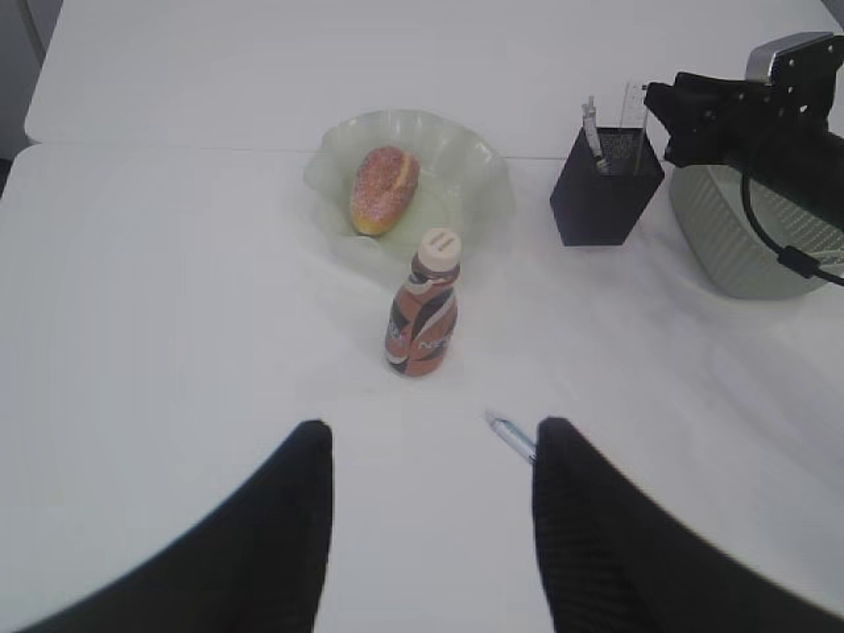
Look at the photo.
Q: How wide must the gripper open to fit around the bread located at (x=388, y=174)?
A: 5.9 centimetres
